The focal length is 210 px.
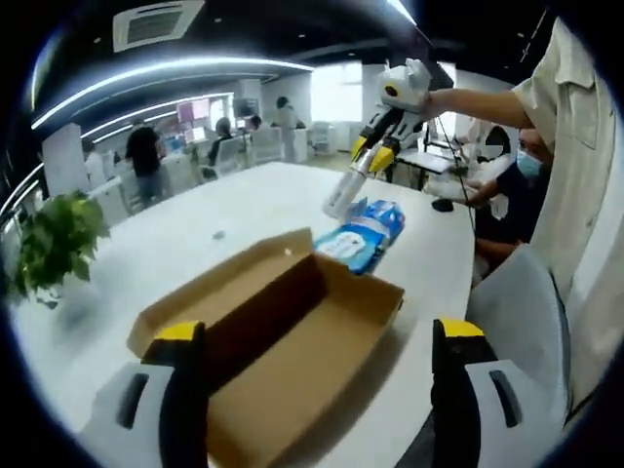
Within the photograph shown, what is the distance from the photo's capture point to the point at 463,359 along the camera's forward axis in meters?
0.061

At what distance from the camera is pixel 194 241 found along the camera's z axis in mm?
508

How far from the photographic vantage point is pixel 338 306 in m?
0.331

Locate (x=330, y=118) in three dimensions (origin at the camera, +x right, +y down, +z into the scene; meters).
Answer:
(0.282, -3.066, 4.960)

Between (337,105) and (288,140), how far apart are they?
2200 millimetres

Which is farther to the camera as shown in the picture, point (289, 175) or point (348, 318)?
point (289, 175)

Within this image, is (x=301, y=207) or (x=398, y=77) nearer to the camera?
(x=398, y=77)

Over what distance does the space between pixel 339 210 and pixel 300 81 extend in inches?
247.54

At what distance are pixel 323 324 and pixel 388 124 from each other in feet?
1.139

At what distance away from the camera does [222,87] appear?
4317mm

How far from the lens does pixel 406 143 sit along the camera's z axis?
0.282m

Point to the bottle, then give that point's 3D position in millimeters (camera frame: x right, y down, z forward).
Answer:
(341, 198), at (34, -52, 313)

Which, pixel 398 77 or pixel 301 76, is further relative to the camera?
pixel 301 76

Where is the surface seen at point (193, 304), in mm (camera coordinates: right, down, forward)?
(-227, 130, 304)

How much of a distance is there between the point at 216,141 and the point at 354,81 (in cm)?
408.0

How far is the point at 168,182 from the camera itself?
230.9 centimetres

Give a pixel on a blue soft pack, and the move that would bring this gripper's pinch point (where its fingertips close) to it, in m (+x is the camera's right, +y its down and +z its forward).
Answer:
[368,234], offset (0.111, -0.046, 0.331)

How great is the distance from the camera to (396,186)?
33.11 inches

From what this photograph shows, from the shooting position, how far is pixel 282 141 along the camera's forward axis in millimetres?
3247
